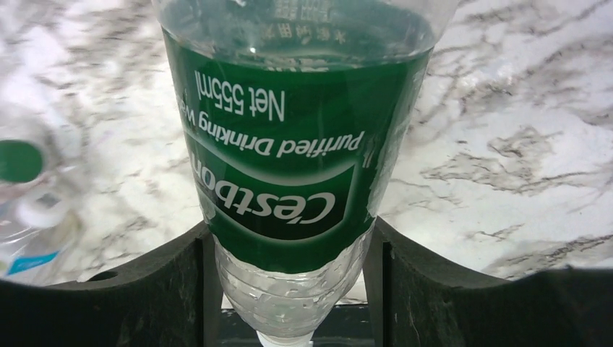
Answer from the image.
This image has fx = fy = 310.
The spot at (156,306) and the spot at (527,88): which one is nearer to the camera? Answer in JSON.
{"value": "spot at (156,306)"}
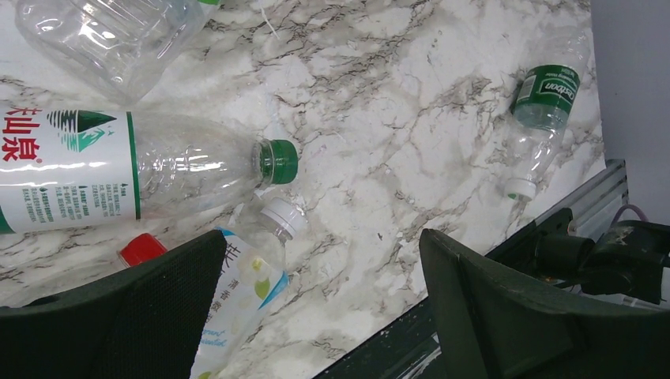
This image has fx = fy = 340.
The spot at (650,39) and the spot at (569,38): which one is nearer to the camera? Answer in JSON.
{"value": "spot at (569,38)"}
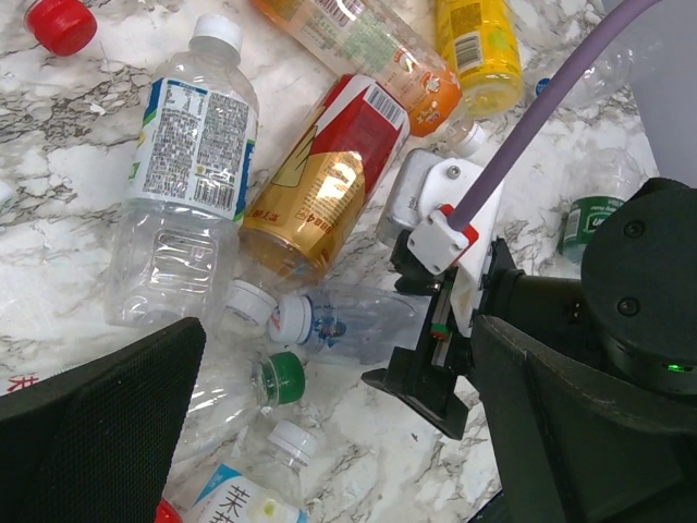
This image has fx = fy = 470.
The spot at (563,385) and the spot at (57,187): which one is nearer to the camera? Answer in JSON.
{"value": "spot at (563,385)"}
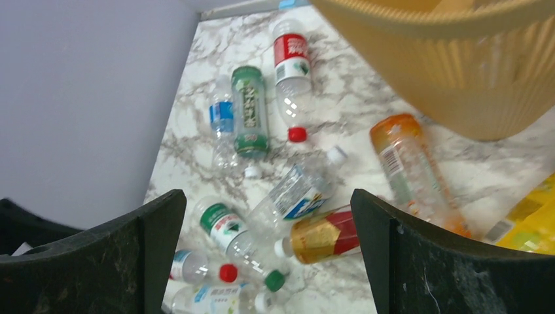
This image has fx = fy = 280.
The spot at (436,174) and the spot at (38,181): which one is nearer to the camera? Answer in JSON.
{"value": "spot at (436,174)"}
